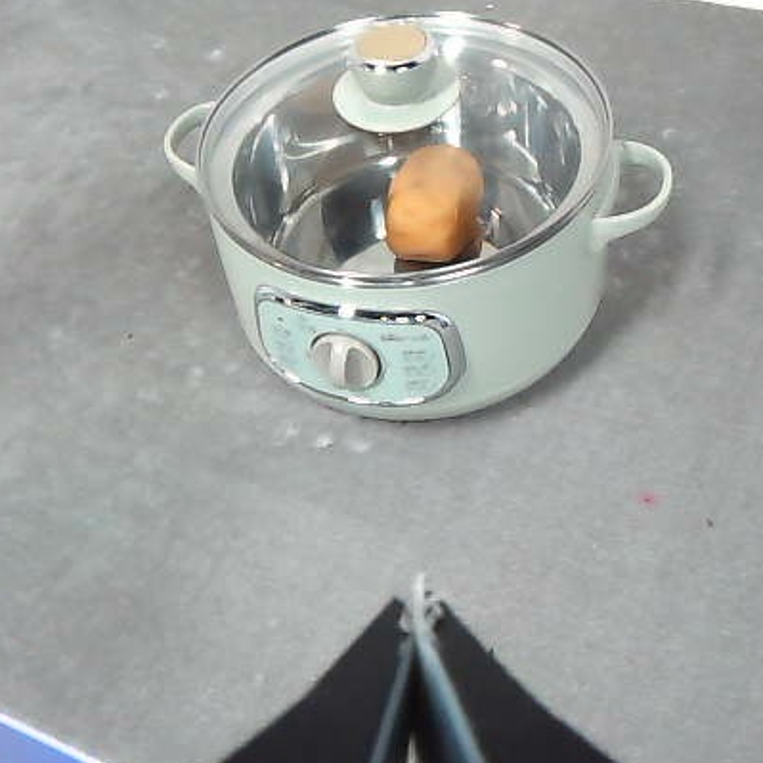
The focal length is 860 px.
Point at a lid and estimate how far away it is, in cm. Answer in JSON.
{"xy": [297, 176], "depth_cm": 56.8}
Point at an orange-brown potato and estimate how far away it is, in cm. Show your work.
Location: (436, 190)
Endpoints: (387, 203), (480, 203)
Size in the image = 480 - 387 = 93 px
True size ≈ 5.9 cm
Depth = focal length · true size / size in the image = 860 · 5.9 / 93 = 54.6 cm
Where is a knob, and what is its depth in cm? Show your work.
Location: (343, 356)
Endpoints: (322, 336), (370, 385)
Size in the image = √((370 - 322)² + (385 - 336)²) = 69 px
True size ≈ 3.8 cm
Depth = focal length · true size / size in the image = 860 · 3.8 / 69 = 47.4 cm
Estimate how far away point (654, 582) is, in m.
0.473
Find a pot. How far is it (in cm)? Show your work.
Location: (381, 337)
Endpoints: (236, 302), (611, 115)
Size in the image = √((611 - 236)² + (302 - 115)²) = 419 px
True size ≈ 23.6 cm
Depth = focal length · true size / size in the image = 860 · 23.6 / 419 = 48.4 cm
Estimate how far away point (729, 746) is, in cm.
42.2
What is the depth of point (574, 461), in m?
0.521
